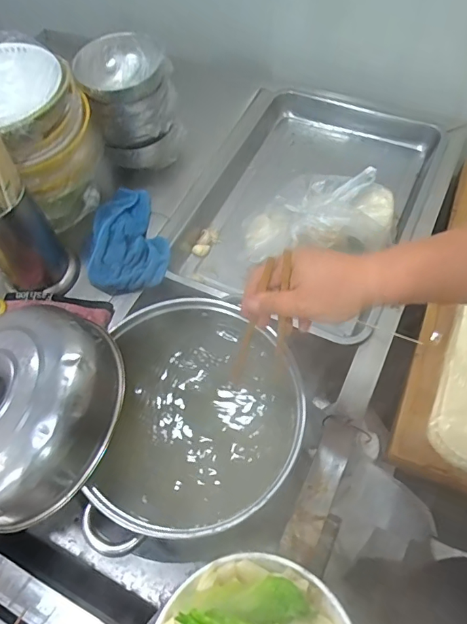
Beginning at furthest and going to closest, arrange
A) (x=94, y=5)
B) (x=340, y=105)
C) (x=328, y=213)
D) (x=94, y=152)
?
1. (x=94, y=5)
2. (x=340, y=105)
3. (x=94, y=152)
4. (x=328, y=213)

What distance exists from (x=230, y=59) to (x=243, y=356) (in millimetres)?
779

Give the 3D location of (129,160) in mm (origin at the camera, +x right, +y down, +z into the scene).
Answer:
(-179, -260, 790)

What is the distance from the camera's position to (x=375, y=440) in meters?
0.597

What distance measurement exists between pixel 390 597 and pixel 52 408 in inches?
39.18

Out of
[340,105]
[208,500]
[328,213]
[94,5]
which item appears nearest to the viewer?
[208,500]

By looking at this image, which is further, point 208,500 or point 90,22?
point 90,22

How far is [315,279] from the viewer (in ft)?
1.381

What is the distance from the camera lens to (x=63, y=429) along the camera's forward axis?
0.455 metres

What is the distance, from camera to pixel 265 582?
0.416 meters

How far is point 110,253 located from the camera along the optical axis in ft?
2.279

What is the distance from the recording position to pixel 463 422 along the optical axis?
605 mm

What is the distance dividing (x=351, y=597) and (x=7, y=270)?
1046mm

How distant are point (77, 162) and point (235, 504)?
53.4 cm

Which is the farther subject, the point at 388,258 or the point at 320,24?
the point at 320,24

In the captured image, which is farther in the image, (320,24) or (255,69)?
(255,69)

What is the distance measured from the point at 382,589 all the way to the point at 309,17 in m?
1.261

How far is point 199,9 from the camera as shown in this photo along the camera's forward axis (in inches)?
36.93

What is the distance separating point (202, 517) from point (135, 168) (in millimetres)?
577

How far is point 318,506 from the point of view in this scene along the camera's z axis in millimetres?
535

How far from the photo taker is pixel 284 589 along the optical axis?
40.7 cm

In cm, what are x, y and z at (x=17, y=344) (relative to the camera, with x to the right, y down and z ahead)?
(-23.8, 3.6, 50.7)

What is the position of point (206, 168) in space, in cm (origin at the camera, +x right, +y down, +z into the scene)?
(-5.0, -26.5, 85.0)
